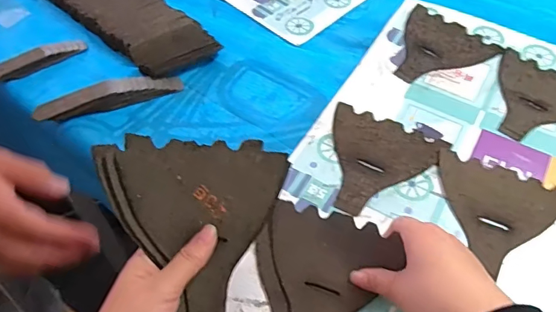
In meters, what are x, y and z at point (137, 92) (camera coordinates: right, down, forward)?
(-0.165, -0.075, 0.528)

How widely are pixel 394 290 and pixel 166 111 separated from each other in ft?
1.081

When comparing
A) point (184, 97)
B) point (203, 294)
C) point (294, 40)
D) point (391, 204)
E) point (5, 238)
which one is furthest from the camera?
point (294, 40)

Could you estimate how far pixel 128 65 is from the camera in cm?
56.9

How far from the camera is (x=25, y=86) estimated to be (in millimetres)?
554

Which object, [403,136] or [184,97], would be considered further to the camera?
[184,97]

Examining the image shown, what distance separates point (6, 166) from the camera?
375 mm

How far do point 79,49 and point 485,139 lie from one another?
19.79 inches

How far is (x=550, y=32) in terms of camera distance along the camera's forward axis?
1.989 ft

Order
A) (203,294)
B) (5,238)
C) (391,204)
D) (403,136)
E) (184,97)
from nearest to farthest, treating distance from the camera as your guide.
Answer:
(203,294) < (5,238) < (391,204) < (403,136) < (184,97)

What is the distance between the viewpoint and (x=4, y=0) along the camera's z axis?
25.22 inches

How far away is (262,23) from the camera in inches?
24.46

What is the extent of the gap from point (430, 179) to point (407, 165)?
0.026 meters

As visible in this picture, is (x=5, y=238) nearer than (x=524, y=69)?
Yes

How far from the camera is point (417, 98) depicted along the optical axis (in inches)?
20.15

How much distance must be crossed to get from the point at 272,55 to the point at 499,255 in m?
0.353

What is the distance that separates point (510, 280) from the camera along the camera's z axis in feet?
1.260

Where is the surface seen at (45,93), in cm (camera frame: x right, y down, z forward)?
(-28.6, -7.8, 55.5)

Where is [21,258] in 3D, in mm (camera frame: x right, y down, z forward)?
(-219, 87, 384)

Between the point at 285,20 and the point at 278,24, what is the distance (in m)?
0.014

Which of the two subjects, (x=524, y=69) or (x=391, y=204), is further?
(x=524, y=69)

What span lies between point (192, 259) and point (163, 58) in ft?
1.032

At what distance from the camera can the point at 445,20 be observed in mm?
584
